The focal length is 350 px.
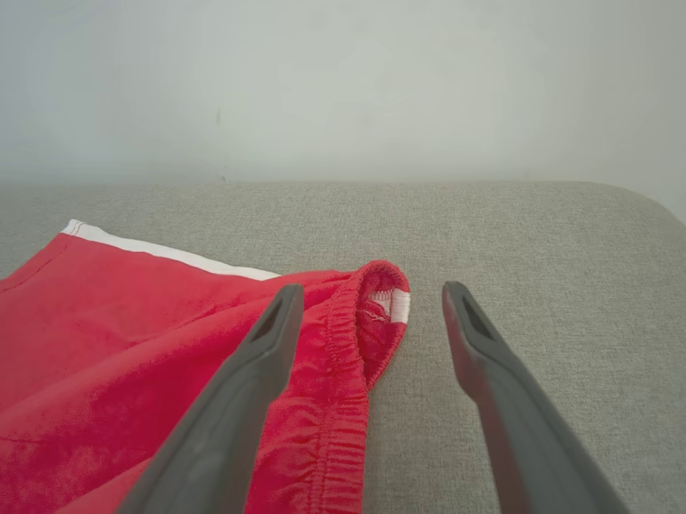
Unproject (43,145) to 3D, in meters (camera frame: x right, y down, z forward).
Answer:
(-0.402, -0.149, 0.516)

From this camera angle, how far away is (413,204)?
30.0 cm

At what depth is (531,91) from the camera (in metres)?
0.360

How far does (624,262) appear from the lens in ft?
0.732

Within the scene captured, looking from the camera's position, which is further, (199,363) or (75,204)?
(75,204)

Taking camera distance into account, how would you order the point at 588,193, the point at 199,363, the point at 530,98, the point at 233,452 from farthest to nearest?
1. the point at 530,98
2. the point at 588,193
3. the point at 199,363
4. the point at 233,452

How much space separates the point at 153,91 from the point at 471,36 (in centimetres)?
35.7

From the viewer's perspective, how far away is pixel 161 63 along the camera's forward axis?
415mm

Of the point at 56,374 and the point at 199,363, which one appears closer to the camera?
the point at 199,363

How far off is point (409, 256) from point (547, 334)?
105 mm

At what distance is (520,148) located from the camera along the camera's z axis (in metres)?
0.403

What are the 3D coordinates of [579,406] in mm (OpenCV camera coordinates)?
(123, 78, 160)

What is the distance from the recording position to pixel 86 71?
0.434 m

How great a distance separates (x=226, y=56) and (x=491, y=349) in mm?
426

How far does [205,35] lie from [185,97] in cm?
7.8

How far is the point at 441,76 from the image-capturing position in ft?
1.210

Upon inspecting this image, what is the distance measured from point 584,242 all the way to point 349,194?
0.652ft

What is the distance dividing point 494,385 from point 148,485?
6.6 cm

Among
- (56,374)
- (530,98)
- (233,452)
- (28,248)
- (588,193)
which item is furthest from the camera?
(530,98)

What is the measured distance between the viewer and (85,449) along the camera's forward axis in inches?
7.03

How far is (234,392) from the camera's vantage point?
0.072 metres

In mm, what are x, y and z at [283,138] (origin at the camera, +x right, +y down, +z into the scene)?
(-71, -145, 451)

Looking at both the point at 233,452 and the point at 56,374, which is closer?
the point at 233,452
